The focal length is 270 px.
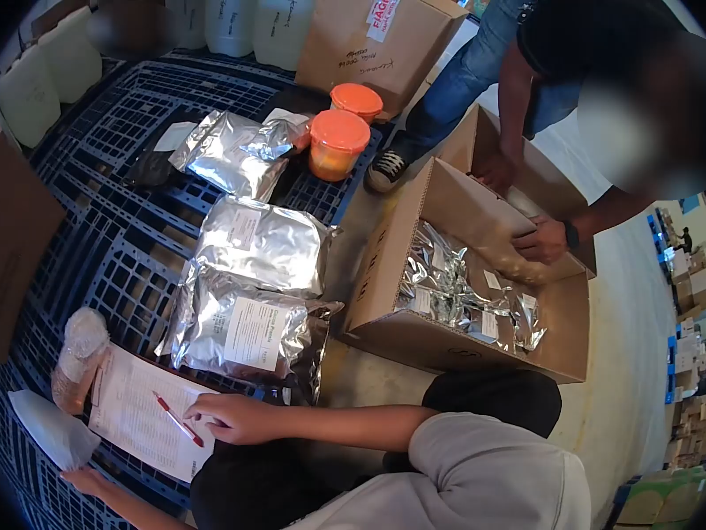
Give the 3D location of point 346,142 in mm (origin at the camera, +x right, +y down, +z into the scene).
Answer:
(-16, -273, 568)

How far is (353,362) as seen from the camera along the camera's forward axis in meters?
0.669

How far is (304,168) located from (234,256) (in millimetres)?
305

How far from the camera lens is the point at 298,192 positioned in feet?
2.025

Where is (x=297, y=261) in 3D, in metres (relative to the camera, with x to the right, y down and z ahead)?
(-0.096, -0.005, 0.466)

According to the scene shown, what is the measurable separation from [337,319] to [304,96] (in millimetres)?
700

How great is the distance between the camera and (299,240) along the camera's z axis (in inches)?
18.72

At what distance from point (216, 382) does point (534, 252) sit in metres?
0.691

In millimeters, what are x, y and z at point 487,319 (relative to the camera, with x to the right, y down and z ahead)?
(296, 119, 541)

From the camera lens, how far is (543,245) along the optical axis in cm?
46.1

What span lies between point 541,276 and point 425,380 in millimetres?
448

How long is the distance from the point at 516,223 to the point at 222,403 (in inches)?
24.42

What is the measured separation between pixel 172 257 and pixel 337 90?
621 mm

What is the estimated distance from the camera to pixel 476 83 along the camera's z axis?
0.582m

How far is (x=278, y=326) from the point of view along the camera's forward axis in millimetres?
382

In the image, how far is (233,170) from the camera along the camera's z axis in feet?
1.628

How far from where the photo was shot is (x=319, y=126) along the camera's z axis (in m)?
0.521

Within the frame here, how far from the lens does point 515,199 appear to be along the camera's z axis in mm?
766
